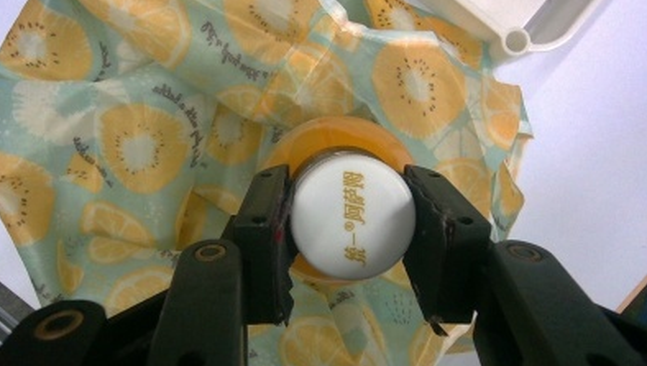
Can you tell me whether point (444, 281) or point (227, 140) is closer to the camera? point (444, 281)
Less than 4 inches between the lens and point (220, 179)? No
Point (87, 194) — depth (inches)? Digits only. 7.7
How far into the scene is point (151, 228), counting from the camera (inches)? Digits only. 7.8
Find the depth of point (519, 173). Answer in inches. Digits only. 9.9
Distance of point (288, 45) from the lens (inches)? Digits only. 6.6
